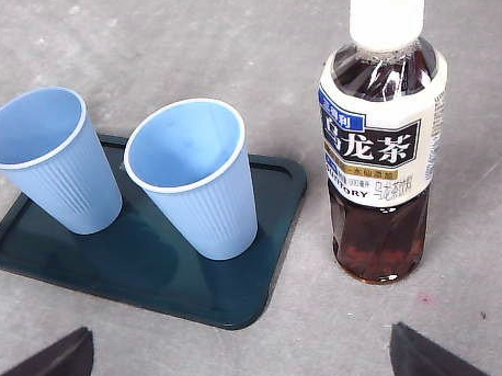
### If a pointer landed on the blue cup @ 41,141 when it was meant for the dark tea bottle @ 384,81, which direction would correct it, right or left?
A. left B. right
B.

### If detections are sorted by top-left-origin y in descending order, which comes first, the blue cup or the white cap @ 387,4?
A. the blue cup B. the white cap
A.

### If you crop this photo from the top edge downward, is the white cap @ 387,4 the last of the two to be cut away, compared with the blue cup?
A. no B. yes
A.

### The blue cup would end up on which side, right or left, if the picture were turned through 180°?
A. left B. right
B.

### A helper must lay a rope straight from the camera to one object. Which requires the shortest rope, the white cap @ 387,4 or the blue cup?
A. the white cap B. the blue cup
A.

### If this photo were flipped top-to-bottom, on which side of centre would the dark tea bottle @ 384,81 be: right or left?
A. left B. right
B.

